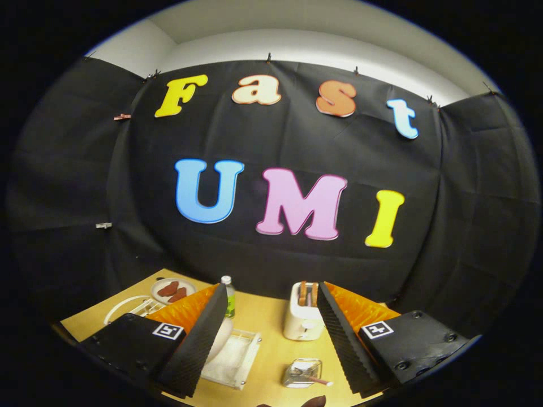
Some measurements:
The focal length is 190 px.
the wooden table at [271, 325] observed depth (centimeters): 50
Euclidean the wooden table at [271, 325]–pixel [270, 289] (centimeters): 25
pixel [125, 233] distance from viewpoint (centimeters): 77
